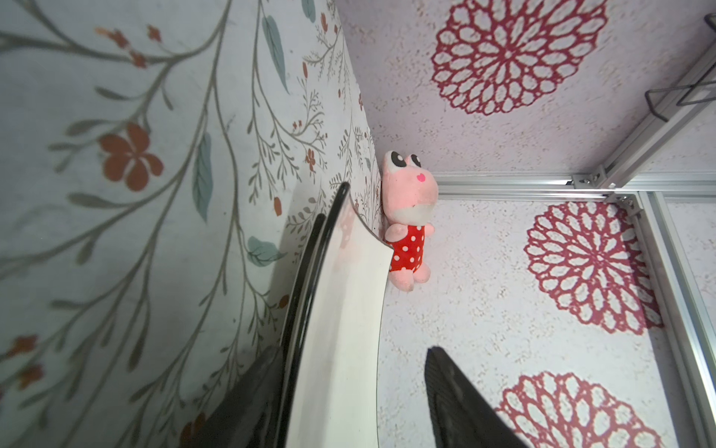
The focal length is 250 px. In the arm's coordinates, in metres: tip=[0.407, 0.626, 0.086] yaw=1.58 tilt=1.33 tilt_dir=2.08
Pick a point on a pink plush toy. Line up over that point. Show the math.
Pink plush toy: at (408, 182)
Where the gripper would land: (300, 353)
Error right in the image ≈ 0.287 m
Error up in the image ≈ 0.103 m
Image right, in the arm's axes = (cos(yaw), sin(yaw)) = (cos(1.58), sin(1.58)) = (-0.009, 1.000)
Image up, in the arm's axes = (-sin(yaw), cos(yaw)) = (-1.000, -0.009)
Move = error right * image right + error up * image up = 0.287 * (-0.009, 1.000) + 0.103 * (-1.000, -0.009) = (-0.106, 0.286) m
New position = tip + move = (0.407, 0.626) + (-0.106, 0.286) = (0.301, 0.912) m
Distance to move = sqrt((-0.106)^2 + 0.286^2) = 0.305 m
Lined up before the move (within 0.02 m)? 0.305 >= 0.02, so no
